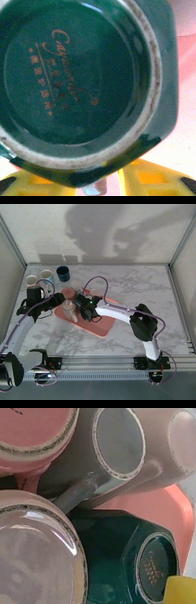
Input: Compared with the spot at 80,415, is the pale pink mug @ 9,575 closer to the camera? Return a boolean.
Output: true
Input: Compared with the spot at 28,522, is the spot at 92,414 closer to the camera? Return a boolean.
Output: false
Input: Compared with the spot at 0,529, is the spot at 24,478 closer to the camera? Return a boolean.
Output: false
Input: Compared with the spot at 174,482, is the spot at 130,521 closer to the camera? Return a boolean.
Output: true
